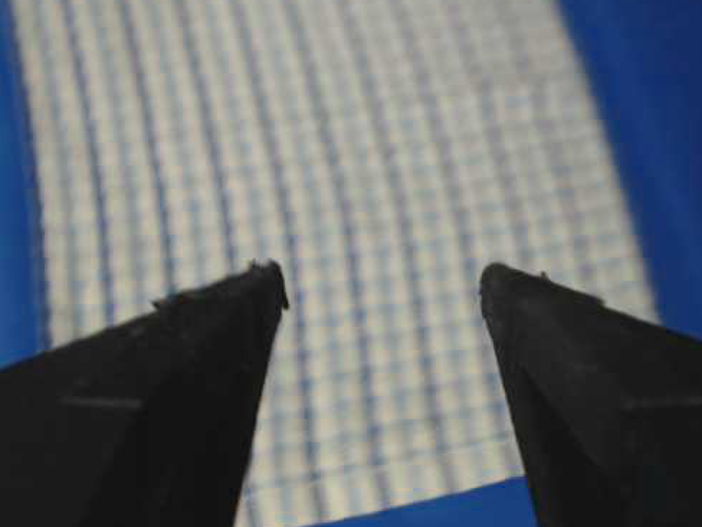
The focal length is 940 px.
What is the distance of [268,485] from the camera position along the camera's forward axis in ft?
1.240

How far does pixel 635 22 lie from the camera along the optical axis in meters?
0.472

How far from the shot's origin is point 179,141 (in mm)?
431

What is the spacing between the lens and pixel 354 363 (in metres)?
0.398

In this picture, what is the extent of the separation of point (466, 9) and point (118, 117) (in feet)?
0.588

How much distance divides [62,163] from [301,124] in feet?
0.357

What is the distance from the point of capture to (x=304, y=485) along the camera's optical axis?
37.9 cm

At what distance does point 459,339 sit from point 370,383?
4.4 cm

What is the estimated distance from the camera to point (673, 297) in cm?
41.8

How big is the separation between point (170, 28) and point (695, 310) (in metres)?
0.279

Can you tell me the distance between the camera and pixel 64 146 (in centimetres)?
42.7

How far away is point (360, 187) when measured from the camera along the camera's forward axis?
42.8 centimetres

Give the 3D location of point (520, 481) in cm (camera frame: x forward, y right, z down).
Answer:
(38.5, 7.0, 9.0)

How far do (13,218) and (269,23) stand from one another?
152 mm

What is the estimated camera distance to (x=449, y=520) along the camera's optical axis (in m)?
0.380

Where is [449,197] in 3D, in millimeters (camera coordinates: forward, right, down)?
(429, 45, -30)

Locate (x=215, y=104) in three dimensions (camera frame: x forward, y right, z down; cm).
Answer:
(44.0, -6.4, -7.4)

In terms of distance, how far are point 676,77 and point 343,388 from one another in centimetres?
23.0
